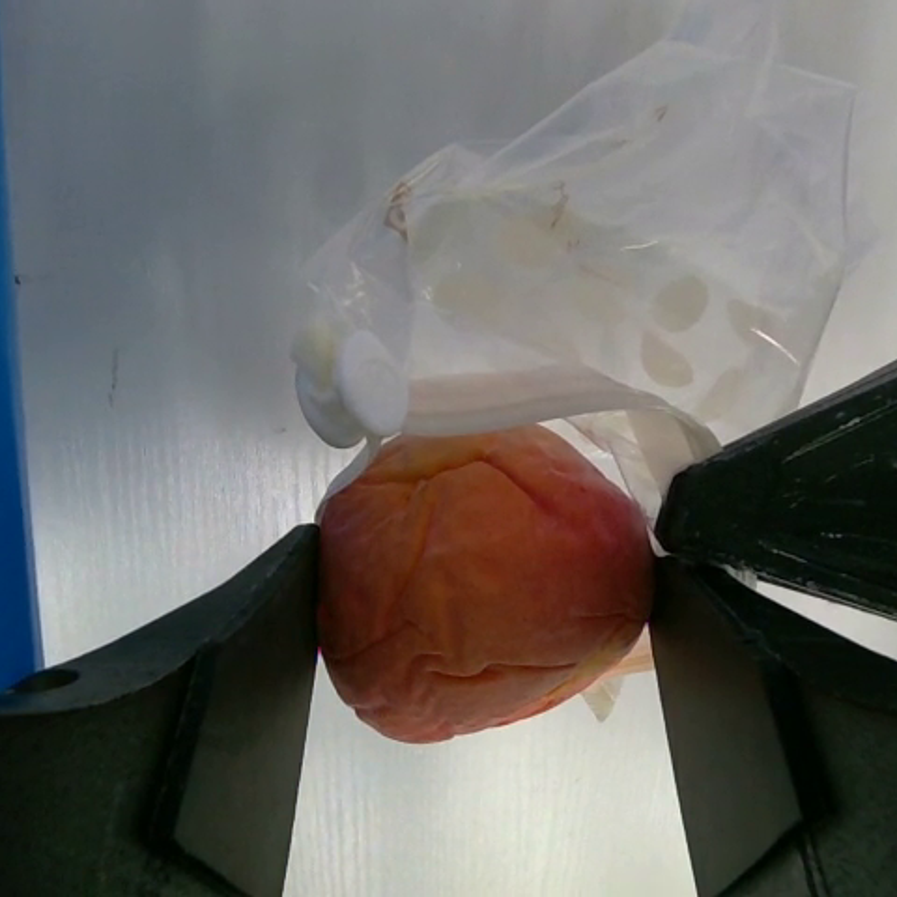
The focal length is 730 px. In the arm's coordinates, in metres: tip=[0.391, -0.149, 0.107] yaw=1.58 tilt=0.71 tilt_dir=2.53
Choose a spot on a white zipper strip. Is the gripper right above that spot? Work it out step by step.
White zipper strip: at (464, 393)
Going straight down, the gripper lands at: (494, 549)
Error right in the picture ≈ -0.008 m
Error up in the picture ≈ 0.034 m
Picture right, in the arm's axes = (cos(yaw), sin(yaw)) = (cos(1.58), sin(1.58)) = (-0.009, 1.000)
Picture up, in the arm's axes = (-sin(yaw), cos(yaw)) = (-1.000, -0.009)
Move = error right * picture right + error up * picture up = -0.008 * (-0.009, 1.000) + 0.034 * (-1.000, -0.009) = (-0.034, -0.008) m
Goal = tip + move = (0.391, -0.149) + (-0.034, -0.008) = (0.357, -0.157) m
Length of the move = sqrt((-0.034)^2 + (-0.008)^2) = 0.035 m
Lined up (within 0.02 m)? 0.035 >= 0.02, so no
